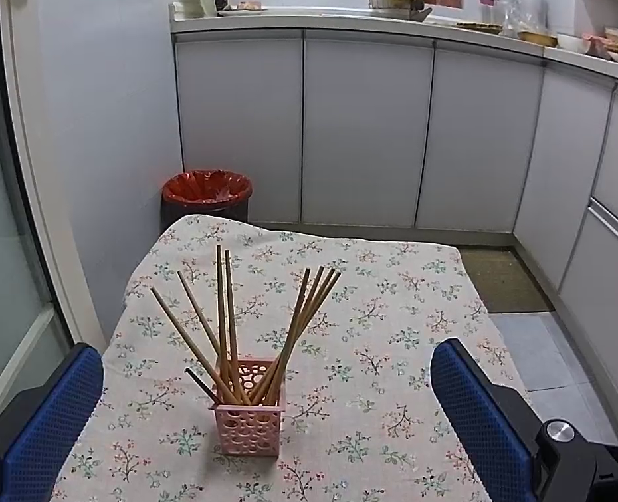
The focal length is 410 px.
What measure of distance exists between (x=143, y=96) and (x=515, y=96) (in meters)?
1.12

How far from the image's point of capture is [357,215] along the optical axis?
1369 mm

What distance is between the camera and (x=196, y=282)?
69.4cm

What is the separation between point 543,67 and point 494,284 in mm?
733

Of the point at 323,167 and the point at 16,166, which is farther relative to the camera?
the point at 323,167

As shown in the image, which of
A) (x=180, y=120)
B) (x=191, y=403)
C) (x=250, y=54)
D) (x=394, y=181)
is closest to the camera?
(x=191, y=403)

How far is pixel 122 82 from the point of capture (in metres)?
0.80

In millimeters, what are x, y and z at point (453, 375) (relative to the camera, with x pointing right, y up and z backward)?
(39, -33, -101)

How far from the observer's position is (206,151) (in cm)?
126.0

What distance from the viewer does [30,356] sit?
14.72 inches

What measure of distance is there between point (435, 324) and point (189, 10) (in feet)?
3.75

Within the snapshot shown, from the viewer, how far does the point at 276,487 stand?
0.40 metres

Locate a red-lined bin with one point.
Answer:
(207, 193)

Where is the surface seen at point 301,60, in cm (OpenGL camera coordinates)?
(-1.4, 55.7, -111.0)

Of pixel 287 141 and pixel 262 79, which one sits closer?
pixel 262 79

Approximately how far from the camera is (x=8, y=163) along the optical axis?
0.33 meters

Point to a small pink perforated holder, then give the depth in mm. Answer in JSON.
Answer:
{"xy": [247, 416], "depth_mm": 387}

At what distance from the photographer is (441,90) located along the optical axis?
3.753 ft

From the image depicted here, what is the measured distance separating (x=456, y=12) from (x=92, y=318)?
174.4 centimetres
